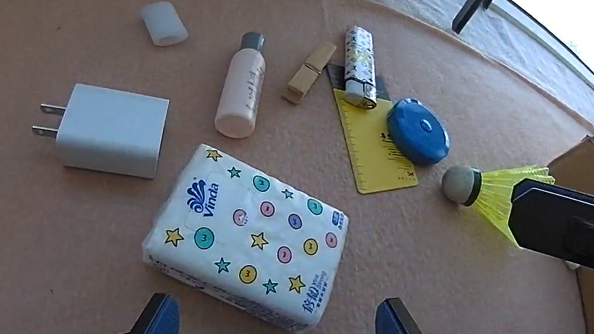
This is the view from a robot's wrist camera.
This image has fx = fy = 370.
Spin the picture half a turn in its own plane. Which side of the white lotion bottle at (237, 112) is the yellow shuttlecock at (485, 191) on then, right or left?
left
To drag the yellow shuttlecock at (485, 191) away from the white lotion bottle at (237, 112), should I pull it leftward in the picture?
no
